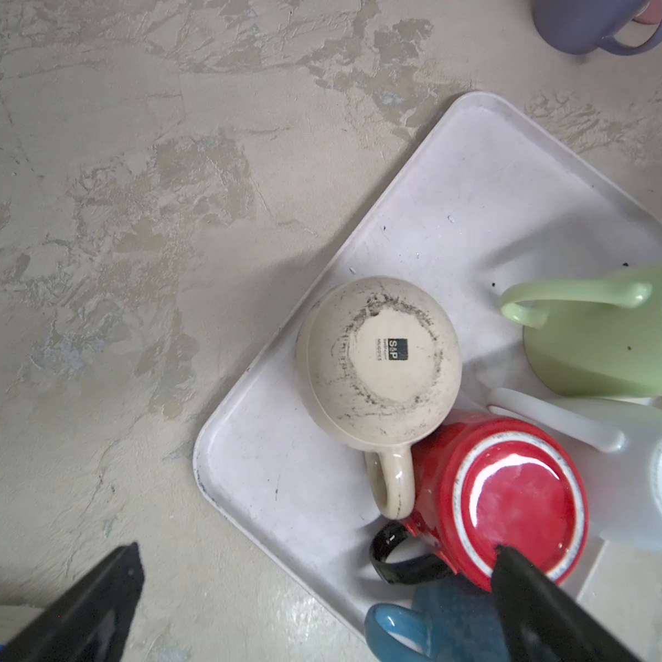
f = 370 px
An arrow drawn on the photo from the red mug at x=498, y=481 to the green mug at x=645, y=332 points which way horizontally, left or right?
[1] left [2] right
[2] right
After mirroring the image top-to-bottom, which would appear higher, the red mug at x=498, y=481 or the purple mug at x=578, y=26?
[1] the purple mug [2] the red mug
[2] the red mug
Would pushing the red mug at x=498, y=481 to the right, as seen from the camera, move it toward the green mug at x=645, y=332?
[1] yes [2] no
[1] yes
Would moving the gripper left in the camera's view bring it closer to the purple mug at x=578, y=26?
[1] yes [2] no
[2] no
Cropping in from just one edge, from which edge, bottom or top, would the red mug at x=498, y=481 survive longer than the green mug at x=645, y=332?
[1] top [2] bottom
[1] top
